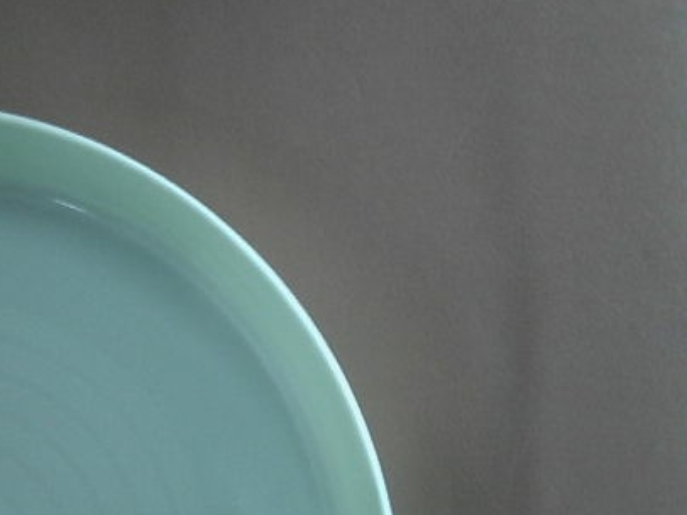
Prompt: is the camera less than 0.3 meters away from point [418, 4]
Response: yes

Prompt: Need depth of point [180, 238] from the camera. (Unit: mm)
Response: approximately 155 millimeters

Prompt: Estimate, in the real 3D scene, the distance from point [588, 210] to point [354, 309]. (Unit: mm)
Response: approximately 51 millimeters

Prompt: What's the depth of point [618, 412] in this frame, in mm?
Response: approximately 156 millimeters

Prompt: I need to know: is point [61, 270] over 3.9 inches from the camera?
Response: yes

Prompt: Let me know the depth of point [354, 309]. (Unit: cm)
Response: approximately 15.9 centimeters

